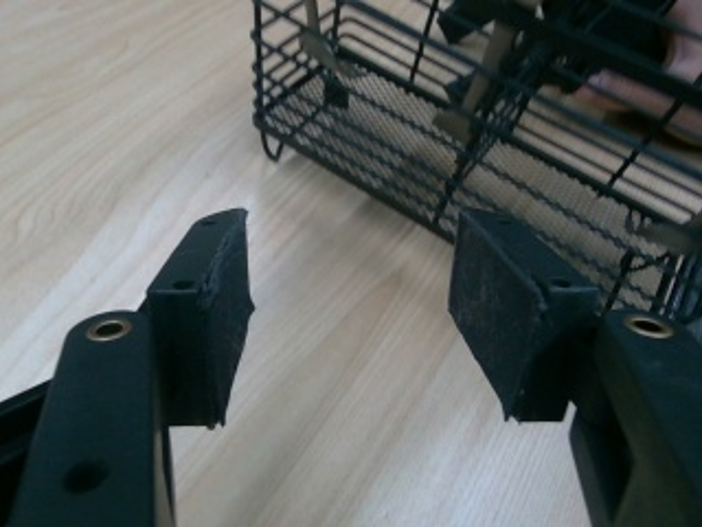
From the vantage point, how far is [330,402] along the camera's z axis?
0.193m

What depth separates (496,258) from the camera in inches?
3.62

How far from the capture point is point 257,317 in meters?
0.210

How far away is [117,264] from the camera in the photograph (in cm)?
21.4

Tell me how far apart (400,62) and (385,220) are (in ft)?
0.478

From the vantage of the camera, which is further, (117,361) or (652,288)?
(652,288)

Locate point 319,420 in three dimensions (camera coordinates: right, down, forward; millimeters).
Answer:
(-13, 62, 189)

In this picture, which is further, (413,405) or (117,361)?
(413,405)

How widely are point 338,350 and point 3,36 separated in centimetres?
29.8

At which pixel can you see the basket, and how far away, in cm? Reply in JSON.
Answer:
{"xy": [472, 121], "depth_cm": 20.2}

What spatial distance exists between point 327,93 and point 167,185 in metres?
0.108

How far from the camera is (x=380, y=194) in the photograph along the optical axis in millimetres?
240

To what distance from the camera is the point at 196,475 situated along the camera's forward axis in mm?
171

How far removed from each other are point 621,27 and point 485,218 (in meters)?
0.231

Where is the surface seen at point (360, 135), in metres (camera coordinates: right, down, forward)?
(0.005, -0.075, 0.280)

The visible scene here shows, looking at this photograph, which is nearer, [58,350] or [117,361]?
[117,361]

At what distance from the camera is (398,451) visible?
0.187 meters

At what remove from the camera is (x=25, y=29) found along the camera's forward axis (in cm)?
29.8
